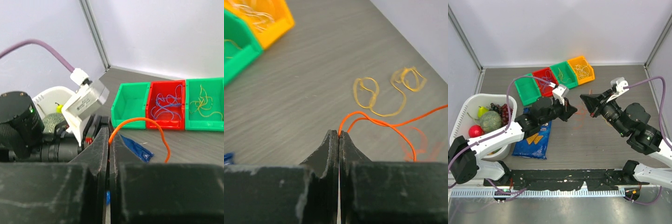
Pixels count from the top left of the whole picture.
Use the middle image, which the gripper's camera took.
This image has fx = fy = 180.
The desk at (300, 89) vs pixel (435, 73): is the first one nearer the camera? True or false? true
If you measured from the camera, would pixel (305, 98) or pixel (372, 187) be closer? pixel (372, 187)
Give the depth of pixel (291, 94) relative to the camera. around 410 millimeters
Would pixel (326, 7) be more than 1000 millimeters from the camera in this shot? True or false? false
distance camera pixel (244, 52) around 371 millimeters
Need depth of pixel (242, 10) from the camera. around 428 millimeters
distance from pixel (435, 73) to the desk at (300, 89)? around 451 millimeters
